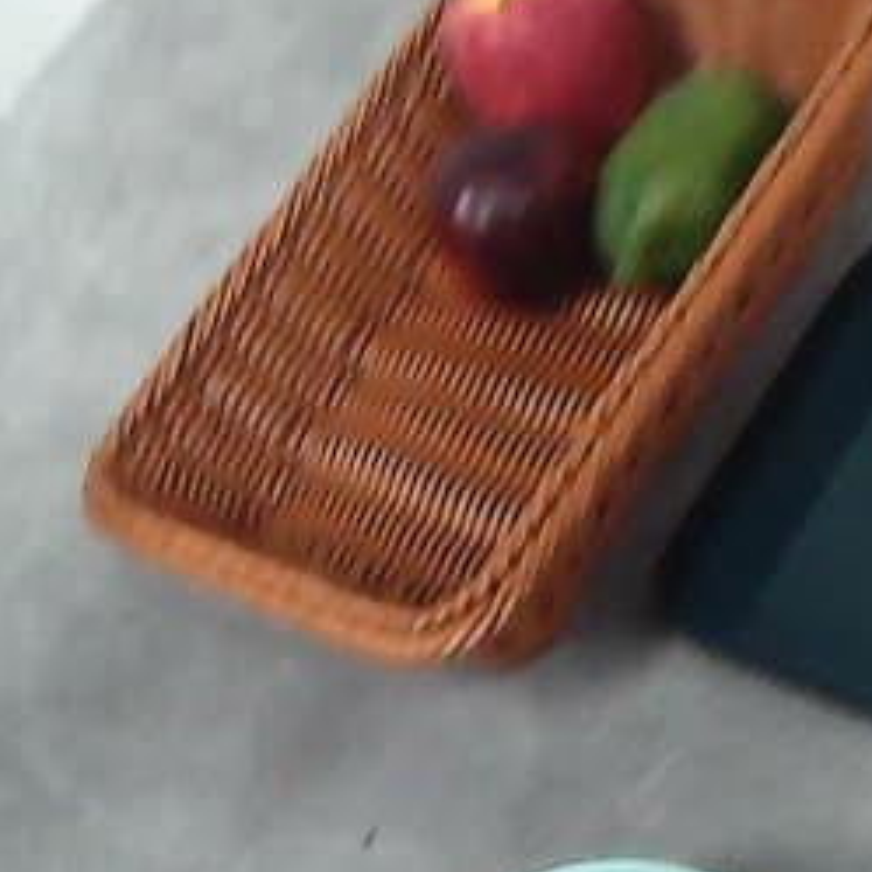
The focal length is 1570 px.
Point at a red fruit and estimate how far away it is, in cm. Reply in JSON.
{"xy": [551, 33], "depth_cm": 53.1}
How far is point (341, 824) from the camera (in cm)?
48.8
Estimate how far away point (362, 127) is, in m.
0.569
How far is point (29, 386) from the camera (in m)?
0.685
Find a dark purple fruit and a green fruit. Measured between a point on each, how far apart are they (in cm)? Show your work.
Dark purple fruit: at (513, 204), depth: about 51.2 cm
Green fruit: at (677, 173), depth: about 48.9 cm
Gap across the image: about 5.0 cm
Depth gap = 51.2 - 48.9 = 2.3 cm
Distance = sqrt(gap across the image^2 + depth gap^2) = sqrt(5.0^2 + 2.3^2) = 5.5 cm
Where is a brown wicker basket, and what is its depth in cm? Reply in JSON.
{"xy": [478, 278], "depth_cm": 53.8}
